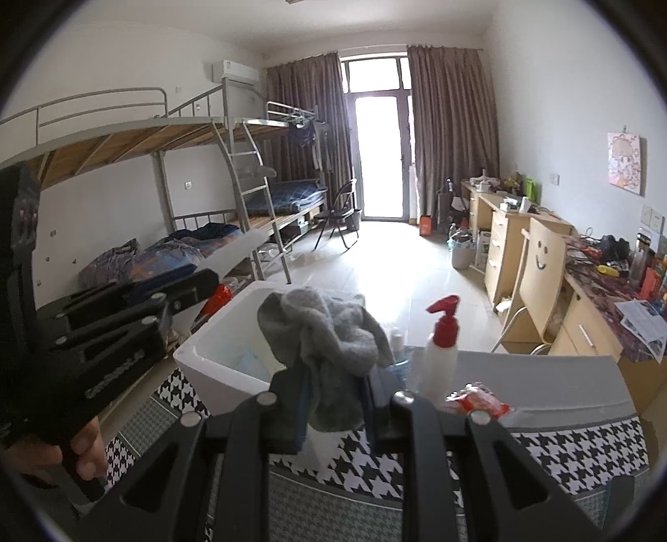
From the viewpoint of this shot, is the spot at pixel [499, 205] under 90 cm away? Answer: no
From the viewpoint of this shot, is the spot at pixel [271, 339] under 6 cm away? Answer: no
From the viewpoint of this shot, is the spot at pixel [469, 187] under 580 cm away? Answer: yes
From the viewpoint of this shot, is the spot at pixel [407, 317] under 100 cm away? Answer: no
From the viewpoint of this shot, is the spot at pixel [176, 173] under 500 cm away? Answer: yes
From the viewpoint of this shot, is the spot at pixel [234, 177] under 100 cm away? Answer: no
